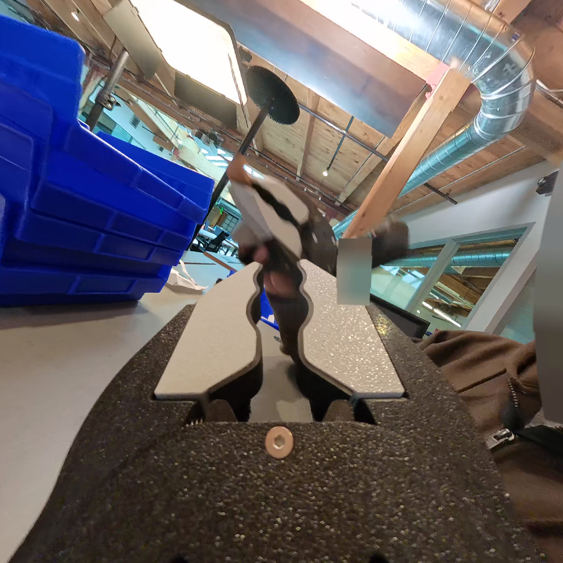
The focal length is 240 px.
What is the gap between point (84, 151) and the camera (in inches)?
7.50

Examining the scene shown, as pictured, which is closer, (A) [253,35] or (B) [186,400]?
(B) [186,400]

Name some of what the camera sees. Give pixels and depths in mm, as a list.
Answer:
- worktop (61, 350): 211 mm

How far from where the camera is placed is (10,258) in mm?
196

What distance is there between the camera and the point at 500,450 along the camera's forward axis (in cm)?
21.6

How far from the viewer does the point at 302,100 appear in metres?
3.65

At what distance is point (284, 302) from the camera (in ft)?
0.91

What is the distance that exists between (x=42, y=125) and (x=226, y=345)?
0.23 m

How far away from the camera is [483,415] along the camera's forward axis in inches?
10.19

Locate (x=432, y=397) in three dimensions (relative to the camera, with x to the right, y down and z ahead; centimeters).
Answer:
(4.0, 3.0, 6.2)

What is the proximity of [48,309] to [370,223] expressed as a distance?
184.3 cm

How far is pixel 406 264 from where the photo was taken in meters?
4.73

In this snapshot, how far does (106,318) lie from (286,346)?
24.3 cm

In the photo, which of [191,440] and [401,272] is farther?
[401,272]

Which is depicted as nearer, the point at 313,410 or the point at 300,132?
the point at 313,410

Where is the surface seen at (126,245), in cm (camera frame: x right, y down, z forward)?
(-17.9, -4.2, 27.3)

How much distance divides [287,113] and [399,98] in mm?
1186

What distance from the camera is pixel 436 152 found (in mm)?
2206
